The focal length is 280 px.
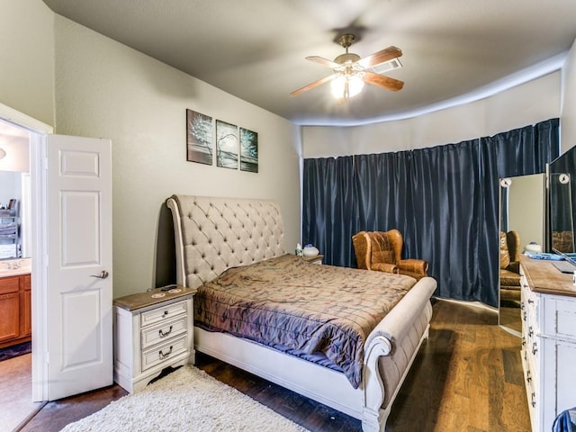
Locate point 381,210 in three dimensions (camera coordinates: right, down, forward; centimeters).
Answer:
(158, -10, 480)

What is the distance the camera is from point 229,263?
3242mm

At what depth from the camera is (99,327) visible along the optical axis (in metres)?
2.22

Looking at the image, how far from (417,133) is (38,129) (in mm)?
4705

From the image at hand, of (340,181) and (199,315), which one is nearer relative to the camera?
(199,315)

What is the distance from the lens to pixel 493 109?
3869mm

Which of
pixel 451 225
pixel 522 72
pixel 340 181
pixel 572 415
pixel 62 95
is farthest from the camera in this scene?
pixel 340 181

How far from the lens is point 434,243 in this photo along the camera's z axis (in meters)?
4.35

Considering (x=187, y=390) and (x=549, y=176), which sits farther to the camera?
(x=549, y=176)

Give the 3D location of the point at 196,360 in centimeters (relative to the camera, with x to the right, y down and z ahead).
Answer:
(-86, 136, 267)

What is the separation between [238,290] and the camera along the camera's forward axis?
2598 mm

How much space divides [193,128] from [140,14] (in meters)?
1.17

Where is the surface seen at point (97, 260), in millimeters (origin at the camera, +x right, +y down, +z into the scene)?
(-1497, 350, 2234)

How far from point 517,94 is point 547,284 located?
3178 millimetres

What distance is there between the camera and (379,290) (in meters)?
2.55

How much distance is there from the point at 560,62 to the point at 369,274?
3.01 metres

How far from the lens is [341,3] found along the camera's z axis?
208 cm

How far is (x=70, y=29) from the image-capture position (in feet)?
7.52

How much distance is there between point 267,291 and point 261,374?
66 centimetres

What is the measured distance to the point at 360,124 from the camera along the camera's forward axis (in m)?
5.08

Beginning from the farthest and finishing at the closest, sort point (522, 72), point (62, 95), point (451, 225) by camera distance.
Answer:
1. point (451, 225)
2. point (522, 72)
3. point (62, 95)

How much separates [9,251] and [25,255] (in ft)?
0.48
